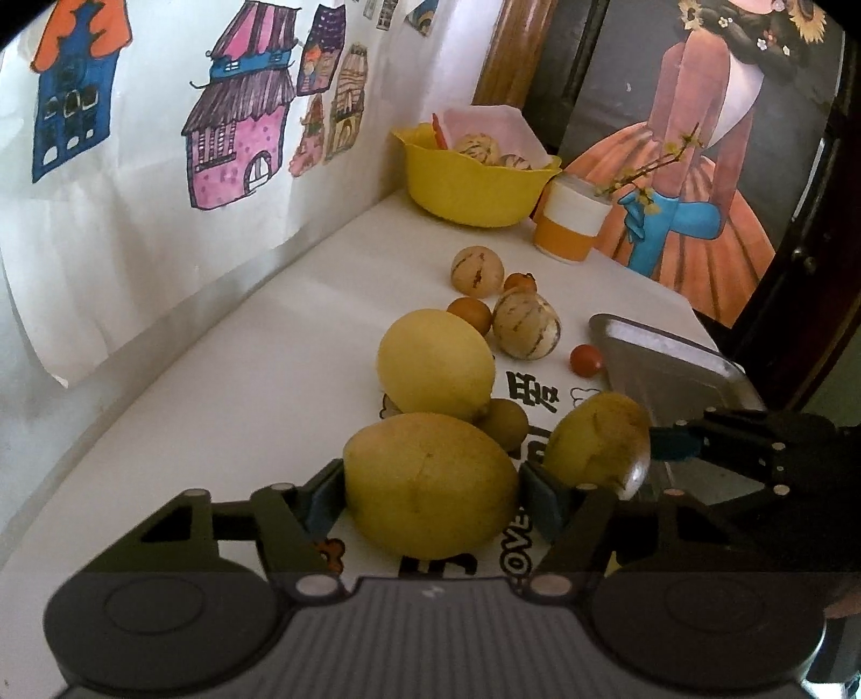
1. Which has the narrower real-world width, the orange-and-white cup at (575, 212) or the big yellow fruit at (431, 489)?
big yellow fruit
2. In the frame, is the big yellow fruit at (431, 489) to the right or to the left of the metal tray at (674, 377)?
left
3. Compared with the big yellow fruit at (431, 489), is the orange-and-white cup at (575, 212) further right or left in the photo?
right
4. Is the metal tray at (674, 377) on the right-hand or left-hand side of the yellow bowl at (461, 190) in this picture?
right
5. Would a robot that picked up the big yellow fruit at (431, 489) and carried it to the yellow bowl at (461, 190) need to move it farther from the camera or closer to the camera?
farther
